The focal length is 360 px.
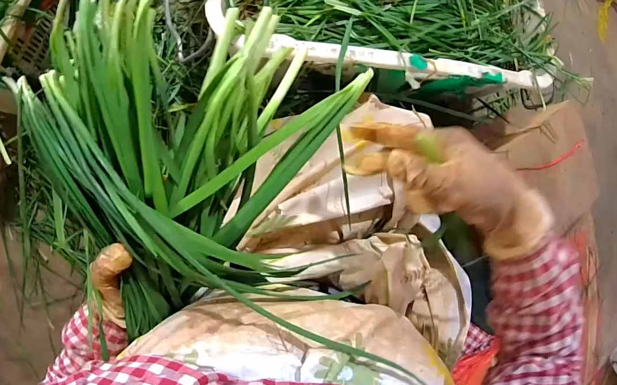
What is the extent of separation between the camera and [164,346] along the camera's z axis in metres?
0.239

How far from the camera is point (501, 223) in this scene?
24.6 cm

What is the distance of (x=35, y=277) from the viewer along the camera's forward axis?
27.19 inches

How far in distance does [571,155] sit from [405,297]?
0.562 m

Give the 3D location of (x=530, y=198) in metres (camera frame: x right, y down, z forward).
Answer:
(0.175, 0.011, 0.238)

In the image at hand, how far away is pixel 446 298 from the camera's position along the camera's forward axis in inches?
19.61

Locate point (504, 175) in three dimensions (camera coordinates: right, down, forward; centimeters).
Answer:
(14.8, -0.7, 23.7)

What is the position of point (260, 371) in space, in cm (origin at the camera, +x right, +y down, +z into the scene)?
(-2.7, 12.2, 21.6)

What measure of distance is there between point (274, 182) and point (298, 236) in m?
0.183

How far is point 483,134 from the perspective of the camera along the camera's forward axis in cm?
78.1

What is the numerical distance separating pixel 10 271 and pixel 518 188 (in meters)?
1.053

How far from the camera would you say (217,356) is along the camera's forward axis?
217 millimetres

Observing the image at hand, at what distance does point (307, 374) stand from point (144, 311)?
0.158 m

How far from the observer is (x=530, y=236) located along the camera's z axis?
24.0 cm

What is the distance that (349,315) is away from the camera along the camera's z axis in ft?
0.873

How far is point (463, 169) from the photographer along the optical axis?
240mm
